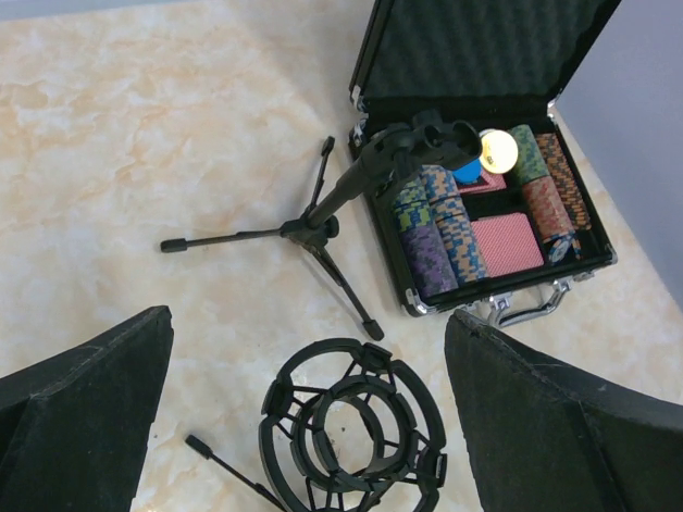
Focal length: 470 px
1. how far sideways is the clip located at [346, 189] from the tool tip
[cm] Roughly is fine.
Right 3cm
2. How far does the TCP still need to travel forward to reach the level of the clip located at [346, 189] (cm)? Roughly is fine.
About 17cm
